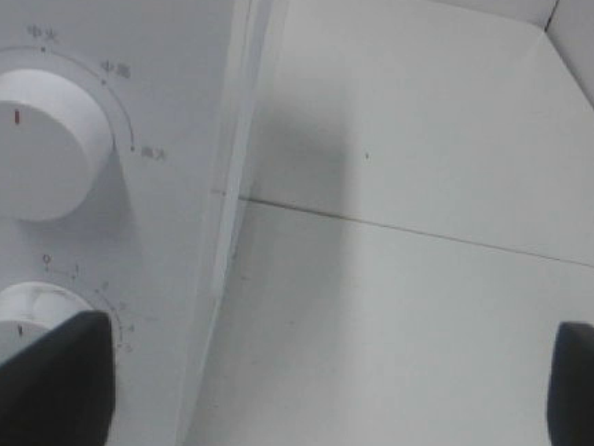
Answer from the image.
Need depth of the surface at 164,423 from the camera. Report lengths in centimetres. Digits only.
26.8

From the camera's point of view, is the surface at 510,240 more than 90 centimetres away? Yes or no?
no

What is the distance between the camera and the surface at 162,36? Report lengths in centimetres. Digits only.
17.7

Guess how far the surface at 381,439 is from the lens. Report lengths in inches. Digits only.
14.0

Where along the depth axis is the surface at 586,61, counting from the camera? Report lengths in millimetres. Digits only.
808

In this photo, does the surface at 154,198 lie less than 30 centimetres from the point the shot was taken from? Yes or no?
yes

